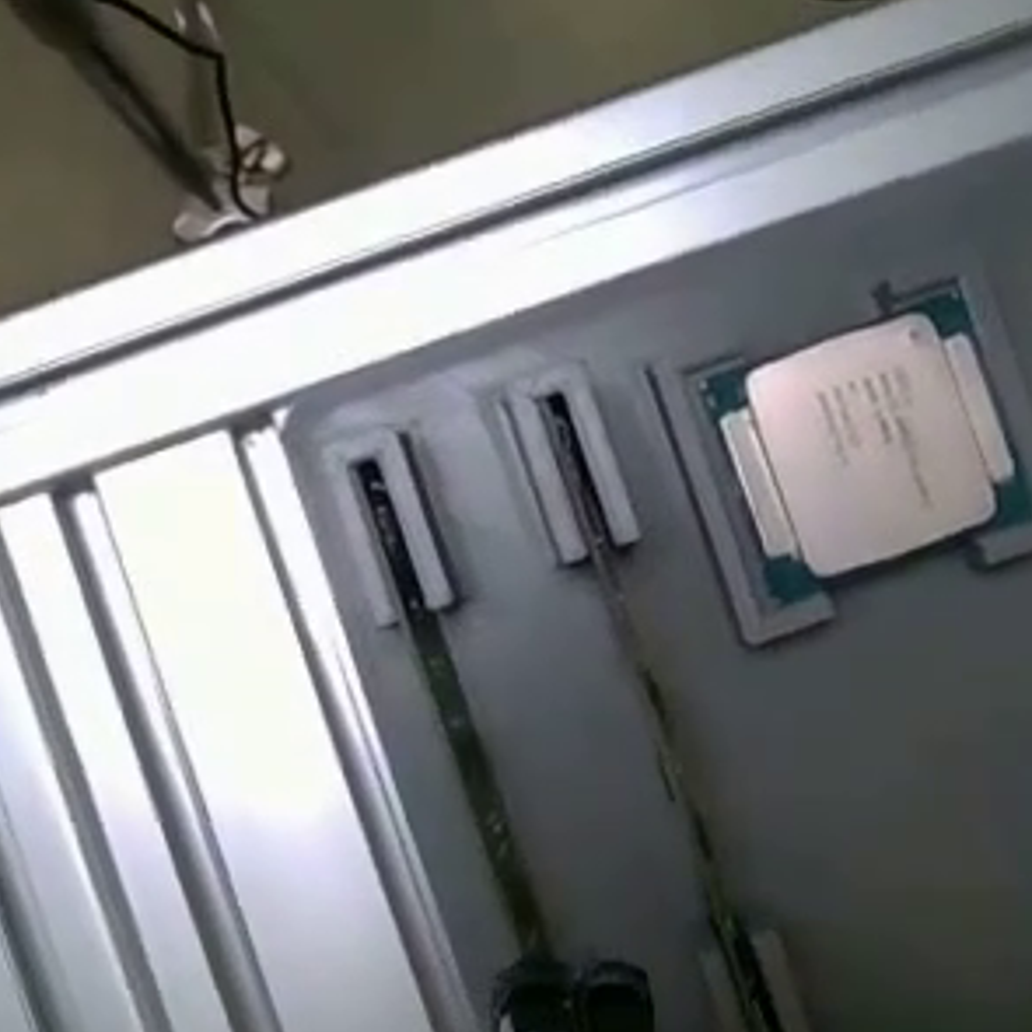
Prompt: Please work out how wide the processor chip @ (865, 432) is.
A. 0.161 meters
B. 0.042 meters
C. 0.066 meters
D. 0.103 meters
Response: B

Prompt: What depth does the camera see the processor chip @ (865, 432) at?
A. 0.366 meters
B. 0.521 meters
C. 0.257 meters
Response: C

